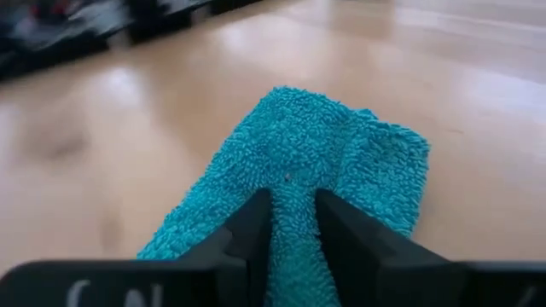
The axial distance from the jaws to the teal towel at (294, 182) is 9 millimeters.
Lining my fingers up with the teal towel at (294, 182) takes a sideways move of 2 millimeters left.
